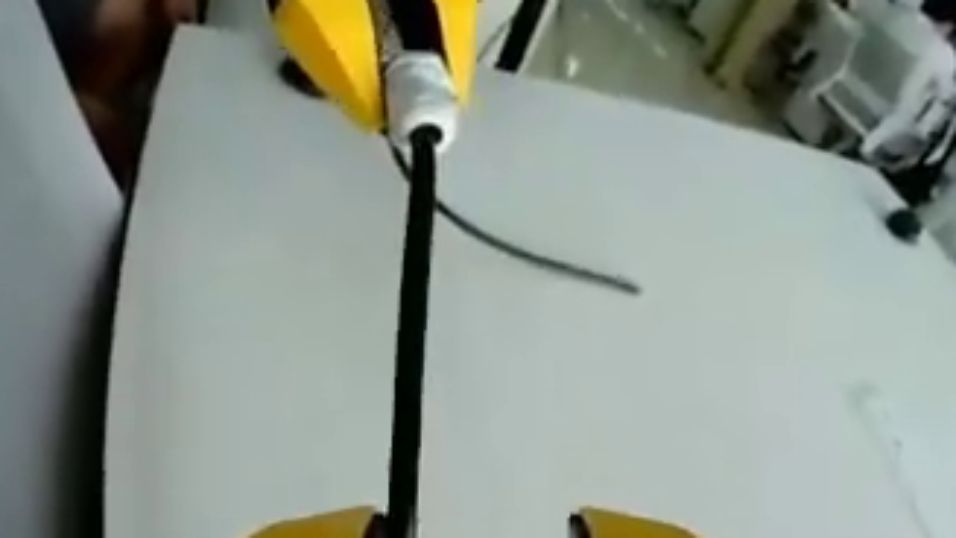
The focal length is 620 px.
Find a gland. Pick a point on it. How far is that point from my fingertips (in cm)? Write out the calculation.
Where the fingertips would meet: at (470, 495), depth ≈ 12.5 cm
Gland: at (425, 103), depth ≈ 16.2 cm
Ahead = object depth − fingertip depth = 16.2 − 12.5 = 3.7 cm
Right of the fingertips ≈ -1.1 cm
Down from the fingertips ≈ -9.1 cm
Distance = √(ahead² + right² + down²) = √(3.7² + (-1.1)² + (-9.1)²) = 9.9 cm
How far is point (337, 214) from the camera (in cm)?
42.0
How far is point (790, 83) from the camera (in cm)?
327.9
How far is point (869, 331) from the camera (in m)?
0.553
